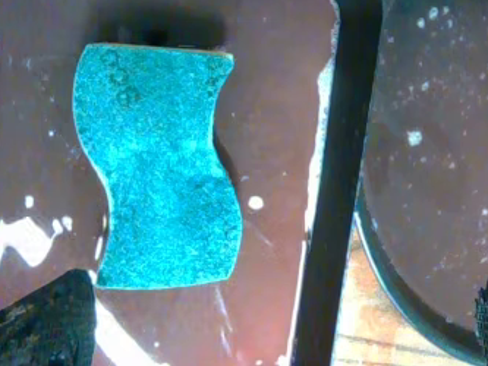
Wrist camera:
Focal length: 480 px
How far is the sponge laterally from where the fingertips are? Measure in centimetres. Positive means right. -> -6.0
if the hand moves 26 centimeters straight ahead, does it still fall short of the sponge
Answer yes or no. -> no
